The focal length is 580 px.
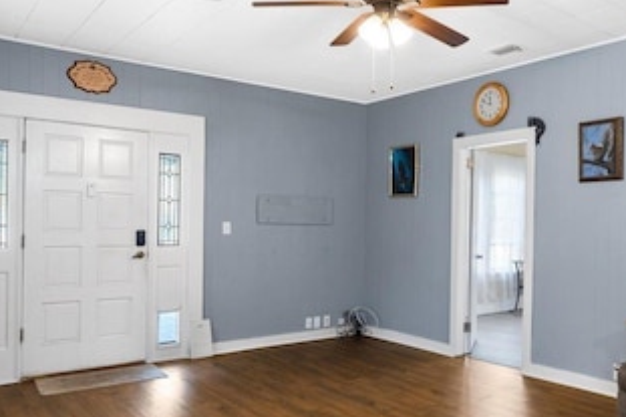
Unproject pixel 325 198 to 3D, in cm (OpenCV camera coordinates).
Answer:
(18, -11, 671)

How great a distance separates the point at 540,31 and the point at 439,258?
2.55 metres

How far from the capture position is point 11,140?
17.4 feet

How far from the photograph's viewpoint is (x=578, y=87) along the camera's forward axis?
4.51 meters

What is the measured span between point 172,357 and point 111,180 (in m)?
1.73

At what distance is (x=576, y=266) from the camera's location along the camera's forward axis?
4.46 m

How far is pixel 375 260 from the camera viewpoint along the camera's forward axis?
6.80 meters

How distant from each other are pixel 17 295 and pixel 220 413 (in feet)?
7.04

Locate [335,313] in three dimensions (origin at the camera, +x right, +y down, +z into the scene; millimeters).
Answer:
(295, 1208, 6739)

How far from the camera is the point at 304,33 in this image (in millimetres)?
4508

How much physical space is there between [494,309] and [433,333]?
8.87ft

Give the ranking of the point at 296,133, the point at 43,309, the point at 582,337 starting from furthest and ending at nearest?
the point at 296,133
the point at 43,309
the point at 582,337

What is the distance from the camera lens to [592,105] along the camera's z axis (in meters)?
4.39

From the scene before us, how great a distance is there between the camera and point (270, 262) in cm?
638

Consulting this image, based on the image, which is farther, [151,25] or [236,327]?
[236,327]

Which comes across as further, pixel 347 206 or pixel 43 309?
pixel 347 206

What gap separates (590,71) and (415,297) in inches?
116

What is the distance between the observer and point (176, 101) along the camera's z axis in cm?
594

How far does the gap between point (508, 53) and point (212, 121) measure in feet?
9.77

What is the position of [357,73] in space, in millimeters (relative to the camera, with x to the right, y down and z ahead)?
(461, -1299, 5651)

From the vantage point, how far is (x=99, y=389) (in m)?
4.91

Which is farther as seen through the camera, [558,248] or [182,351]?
[182,351]

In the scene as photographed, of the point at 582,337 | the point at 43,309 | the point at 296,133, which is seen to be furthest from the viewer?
the point at 296,133
